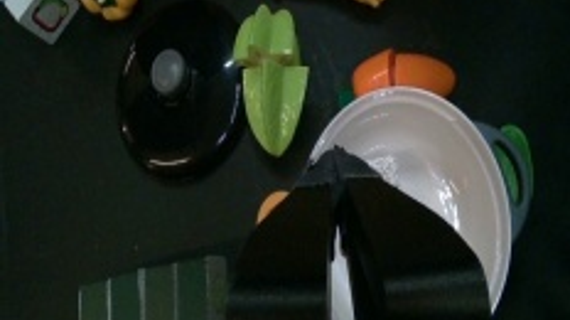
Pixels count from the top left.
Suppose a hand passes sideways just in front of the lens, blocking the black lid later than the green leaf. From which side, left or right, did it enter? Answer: right
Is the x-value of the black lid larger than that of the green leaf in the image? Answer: no
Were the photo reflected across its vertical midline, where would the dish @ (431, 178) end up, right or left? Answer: left
